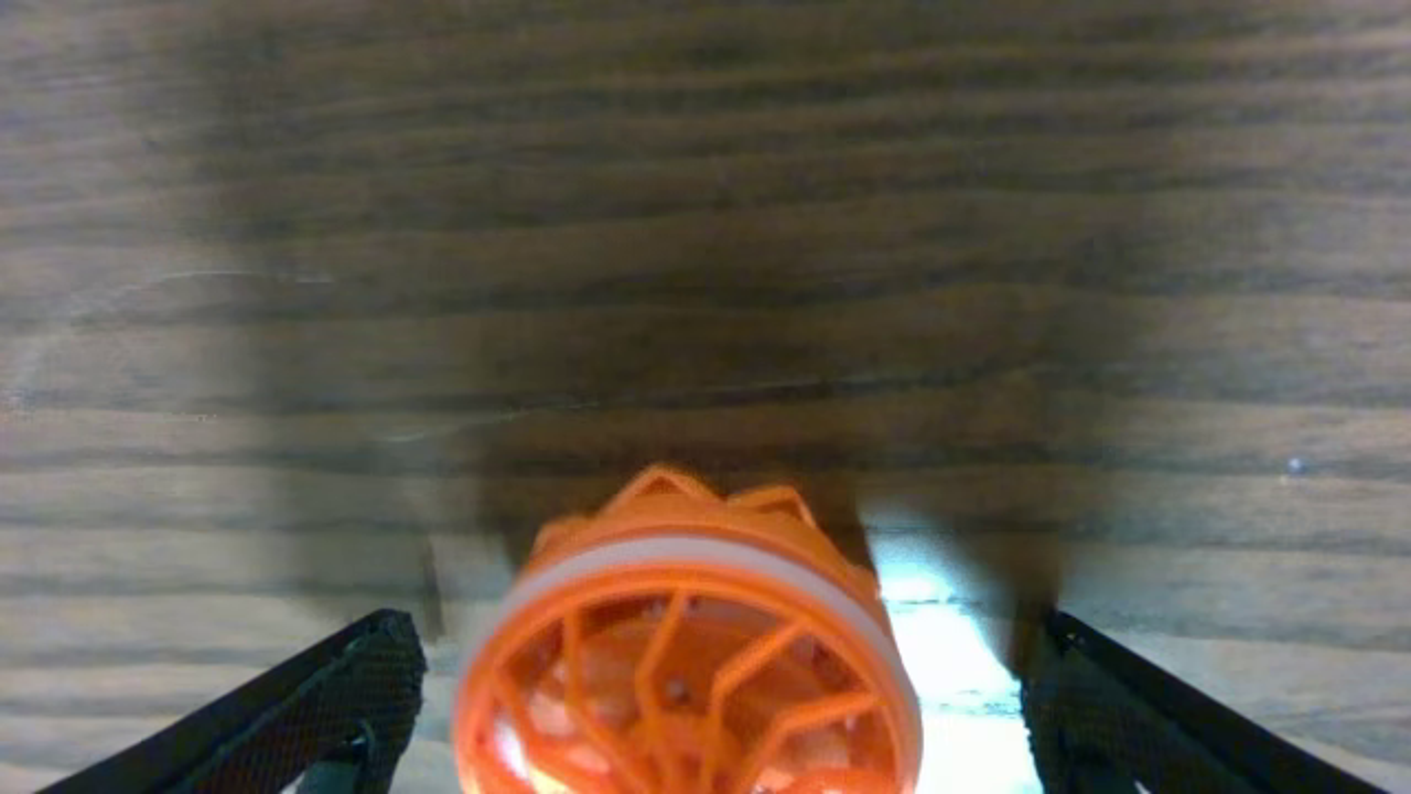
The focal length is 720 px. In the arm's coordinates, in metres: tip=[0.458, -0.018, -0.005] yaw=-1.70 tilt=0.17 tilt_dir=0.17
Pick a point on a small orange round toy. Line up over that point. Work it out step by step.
Small orange round toy: at (684, 671)
Going straight down, the gripper lands at: (702, 651)
Offset right in the image ≈ 0.000 m
Offset up in the image ≈ 0.011 m (measured parallel to the ground, though from here the point appears below the landing spot)
Image right, in the arm's axes = (cos(yaw), sin(yaw)) = (cos(-1.70), sin(-1.70)) = (-0.129, -0.992)
Image up, in the arm's axes = (-sin(yaw), cos(yaw)) = (0.992, -0.129)
Move = offset right · image right + offset up · image up = 0.000 · (-0.129, -0.992) + 0.011 · (0.992, -0.129) = (0.011, -0.001) m
Goal = tip + move = (0.458, -0.018) + (0.011, -0.001) = (0.469, -0.019) m
Distance to move = √(0.011² + (-0.001)²) = 0.011 m
Lined up to begin with (within 0.02 m)? 0.011 < 0.02, so yes
